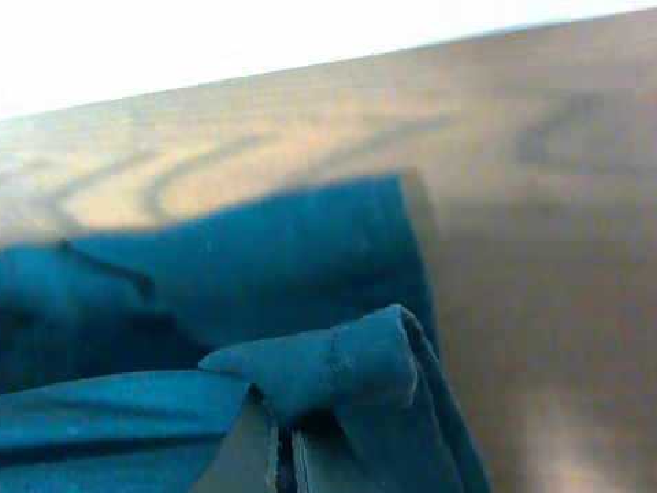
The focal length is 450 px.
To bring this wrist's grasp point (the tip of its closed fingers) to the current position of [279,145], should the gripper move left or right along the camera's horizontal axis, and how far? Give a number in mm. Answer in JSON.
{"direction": "left", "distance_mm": 23}

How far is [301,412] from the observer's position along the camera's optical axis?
0.250 ft

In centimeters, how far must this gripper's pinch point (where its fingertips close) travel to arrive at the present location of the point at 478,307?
15.7

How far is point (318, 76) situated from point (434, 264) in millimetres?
158

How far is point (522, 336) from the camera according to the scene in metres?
0.219

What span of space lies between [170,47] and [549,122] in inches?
9.84

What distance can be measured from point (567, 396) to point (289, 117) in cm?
22.3

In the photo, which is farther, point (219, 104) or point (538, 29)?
point (219, 104)

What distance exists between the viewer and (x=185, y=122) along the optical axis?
1.055 feet

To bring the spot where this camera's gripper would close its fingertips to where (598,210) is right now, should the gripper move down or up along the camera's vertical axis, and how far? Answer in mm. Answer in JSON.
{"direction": "up", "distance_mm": 52}

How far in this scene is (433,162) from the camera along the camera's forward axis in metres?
0.263

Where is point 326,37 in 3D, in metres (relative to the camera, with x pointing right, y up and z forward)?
(-0.002, 0.139, 0.296)

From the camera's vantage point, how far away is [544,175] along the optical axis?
0.805ft

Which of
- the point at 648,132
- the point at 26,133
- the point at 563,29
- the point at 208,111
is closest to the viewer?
the point at 648,132

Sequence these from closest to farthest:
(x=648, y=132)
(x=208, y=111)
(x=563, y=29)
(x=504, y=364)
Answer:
1. (x=504, y=364)
2. (x=648, y=132)
3. (x=563, y=29)
4. (x=208, y=111)

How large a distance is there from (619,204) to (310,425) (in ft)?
0.724

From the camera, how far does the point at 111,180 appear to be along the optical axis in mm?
318

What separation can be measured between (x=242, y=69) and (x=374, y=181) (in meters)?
0.142

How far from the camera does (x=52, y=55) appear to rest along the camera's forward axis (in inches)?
12.34

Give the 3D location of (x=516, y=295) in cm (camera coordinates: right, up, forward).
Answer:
(9.1, -2.4, 22.6)

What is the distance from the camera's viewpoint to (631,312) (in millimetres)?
213

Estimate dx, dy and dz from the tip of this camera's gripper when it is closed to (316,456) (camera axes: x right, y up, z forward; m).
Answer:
(0.009, 0.005, -0.031)

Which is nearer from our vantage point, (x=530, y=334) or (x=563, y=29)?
(x=530, y=334)

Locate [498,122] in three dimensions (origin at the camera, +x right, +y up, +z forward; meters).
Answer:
(0.096, 0.071, 0.263)

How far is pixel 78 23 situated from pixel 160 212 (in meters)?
0.143

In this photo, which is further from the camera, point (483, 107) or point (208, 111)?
point (208, 111)

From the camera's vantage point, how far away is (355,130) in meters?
0.284
